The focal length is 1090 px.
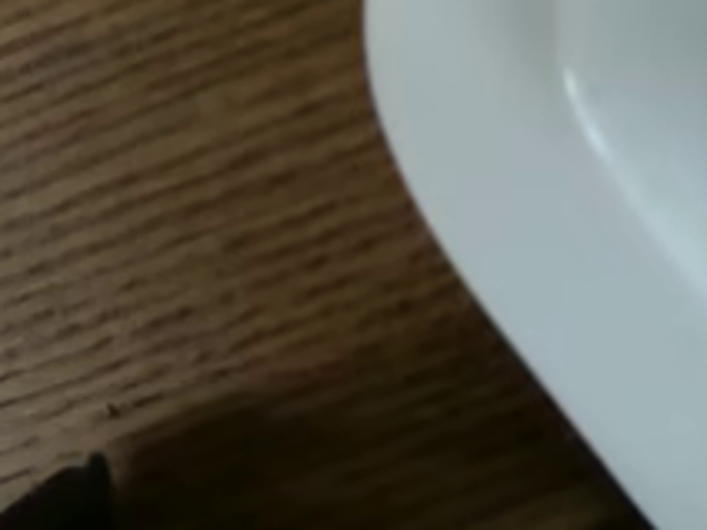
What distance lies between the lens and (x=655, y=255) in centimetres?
4.7

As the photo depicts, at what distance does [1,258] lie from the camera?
0.105m

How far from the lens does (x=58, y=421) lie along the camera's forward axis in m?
0.105

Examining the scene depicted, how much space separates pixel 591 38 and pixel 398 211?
0.190 ft

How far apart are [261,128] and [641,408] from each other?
0.200ft

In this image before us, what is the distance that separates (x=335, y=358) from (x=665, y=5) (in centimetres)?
6.4

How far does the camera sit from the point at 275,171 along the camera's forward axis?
0.338 feet

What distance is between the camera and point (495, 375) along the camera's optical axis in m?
0.103

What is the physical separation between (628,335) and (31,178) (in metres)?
0.071

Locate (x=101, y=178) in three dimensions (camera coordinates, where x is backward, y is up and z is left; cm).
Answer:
(-10.4, 0.8, 2.3)

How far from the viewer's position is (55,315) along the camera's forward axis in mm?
105

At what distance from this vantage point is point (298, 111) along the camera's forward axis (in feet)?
0.337

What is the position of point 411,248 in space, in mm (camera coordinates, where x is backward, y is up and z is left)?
(-103, 2, -6)

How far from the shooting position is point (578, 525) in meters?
0.104

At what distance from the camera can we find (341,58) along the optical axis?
0.102 metres

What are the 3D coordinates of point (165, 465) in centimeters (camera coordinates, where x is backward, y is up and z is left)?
(-10.5, -1.8, 1.7)
